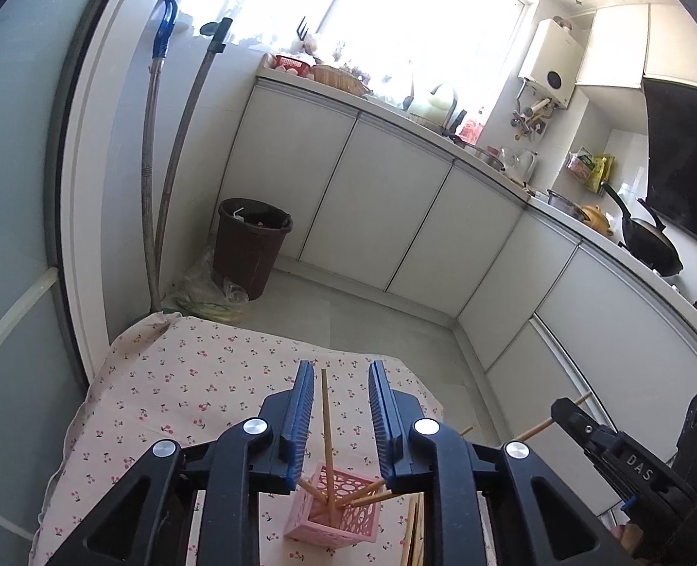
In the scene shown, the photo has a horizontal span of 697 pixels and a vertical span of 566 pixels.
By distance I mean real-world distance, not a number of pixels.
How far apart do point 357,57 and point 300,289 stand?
4.287 ft

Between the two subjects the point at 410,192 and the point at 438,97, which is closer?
the point at 410,192

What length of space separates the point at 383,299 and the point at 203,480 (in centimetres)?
131.0

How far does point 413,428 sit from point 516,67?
203.2cm

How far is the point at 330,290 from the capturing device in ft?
4.290

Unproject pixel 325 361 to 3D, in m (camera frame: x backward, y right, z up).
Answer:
(-0.538, -0.042, -0.145)

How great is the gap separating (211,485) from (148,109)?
0.506 meters

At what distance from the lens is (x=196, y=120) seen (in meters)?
0.619

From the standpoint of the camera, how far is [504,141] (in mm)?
1466

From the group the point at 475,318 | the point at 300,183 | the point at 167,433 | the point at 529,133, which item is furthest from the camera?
the point at 529,133

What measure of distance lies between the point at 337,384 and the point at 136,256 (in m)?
0.535

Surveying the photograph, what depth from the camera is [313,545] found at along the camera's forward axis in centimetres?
25.3

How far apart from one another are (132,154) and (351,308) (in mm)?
1026

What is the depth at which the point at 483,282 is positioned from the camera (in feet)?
4.239

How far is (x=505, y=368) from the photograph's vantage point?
3.225 ft

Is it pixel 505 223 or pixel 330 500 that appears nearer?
pixel 330 500

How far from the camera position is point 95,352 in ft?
1.008

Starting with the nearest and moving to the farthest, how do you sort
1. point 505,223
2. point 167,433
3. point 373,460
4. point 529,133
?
point 167,433, point 373,460, point 505,223, point 529,133

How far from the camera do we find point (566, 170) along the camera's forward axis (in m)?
1.240

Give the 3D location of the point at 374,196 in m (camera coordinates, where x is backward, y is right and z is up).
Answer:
(-1.109, 0.100, 0.333)

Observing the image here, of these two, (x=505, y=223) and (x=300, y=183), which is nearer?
(x=300, y=183)

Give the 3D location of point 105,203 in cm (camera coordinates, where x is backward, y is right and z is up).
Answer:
(-37.7, -41.9, 14.4)

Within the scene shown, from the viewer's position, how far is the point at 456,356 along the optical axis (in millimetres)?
1276
